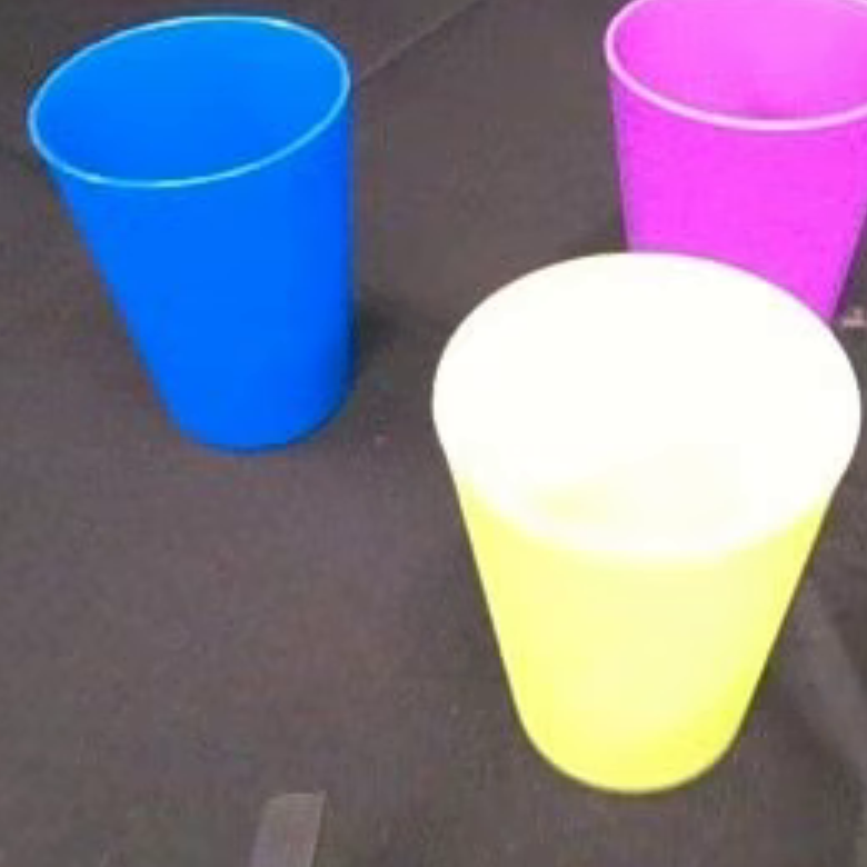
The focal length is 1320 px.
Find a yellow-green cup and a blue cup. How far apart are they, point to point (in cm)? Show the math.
Yellow-green cup: pixel (645, 415), depth ≈ 22.8 cm
Blue cup: pixel (191, 138), depth ≈ 29.8 cm
Offset in the image plane ≈ 11.4 cm
Depth offset = 29.8 - 22.8 = 7.0 cm
Straight-line distance = sqrt(offset in the image plane^2 + depth offset^2) = sqrt(11.4^2 + 7.0^2) = 13.4 cm
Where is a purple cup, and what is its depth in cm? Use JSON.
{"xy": [761, 88], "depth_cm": 30.4}
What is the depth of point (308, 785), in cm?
24.4
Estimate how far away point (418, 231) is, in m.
0.364
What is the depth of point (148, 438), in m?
0.310
